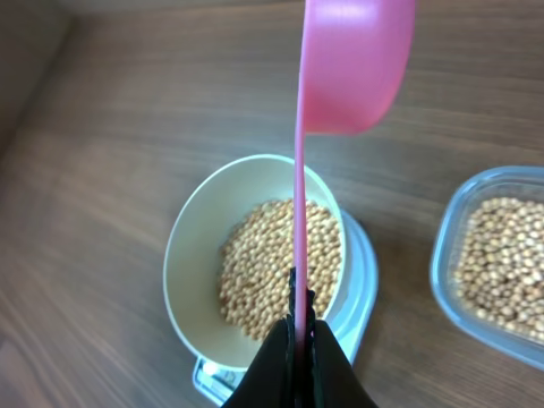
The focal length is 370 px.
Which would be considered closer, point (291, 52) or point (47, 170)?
point (291, 52)

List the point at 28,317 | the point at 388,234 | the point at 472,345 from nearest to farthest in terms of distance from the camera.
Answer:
the point at 472,345 < the point at 388,234 < the point at 28,317

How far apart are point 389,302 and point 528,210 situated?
5.27 inches

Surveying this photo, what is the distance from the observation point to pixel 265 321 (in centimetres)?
31.6

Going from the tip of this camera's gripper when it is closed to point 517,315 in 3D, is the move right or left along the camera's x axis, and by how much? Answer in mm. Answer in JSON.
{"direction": "right", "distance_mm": 161}

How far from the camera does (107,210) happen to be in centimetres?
57.4

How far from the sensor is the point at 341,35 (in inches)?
3.79

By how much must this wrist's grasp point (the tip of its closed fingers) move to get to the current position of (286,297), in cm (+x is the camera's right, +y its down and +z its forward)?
(0.5, 4.4, 21.4)

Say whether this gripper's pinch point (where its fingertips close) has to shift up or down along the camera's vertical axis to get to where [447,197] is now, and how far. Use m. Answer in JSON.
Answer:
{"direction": "up", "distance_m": 0.040}

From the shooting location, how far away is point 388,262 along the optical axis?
32.7 centimetres

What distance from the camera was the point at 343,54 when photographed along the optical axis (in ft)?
0.32

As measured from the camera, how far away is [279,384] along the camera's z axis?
6.1 centimetres

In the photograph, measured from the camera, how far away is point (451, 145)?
12.90 inches

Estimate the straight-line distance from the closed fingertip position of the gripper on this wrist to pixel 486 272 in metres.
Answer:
0.22

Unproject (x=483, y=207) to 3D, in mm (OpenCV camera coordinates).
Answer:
(156, 3, 257)

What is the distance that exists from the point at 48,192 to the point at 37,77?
1.055 ft

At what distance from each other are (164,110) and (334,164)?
1.025 ft

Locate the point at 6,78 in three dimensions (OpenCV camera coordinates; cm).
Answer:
(-54.8, -26.0, 80.3)

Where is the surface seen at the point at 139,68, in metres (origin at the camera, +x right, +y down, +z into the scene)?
(-0.226, -0.234, 0.651)

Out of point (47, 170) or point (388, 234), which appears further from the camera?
point (47, 170)

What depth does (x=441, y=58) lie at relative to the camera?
0.36m

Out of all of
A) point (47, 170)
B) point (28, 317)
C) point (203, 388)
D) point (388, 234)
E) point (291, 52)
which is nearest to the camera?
point (388, 234)

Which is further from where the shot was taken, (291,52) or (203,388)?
(291,52)

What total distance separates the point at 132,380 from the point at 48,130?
54.2cm

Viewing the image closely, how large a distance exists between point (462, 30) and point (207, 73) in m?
0.35

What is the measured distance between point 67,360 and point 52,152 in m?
0.39

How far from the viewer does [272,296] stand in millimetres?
314
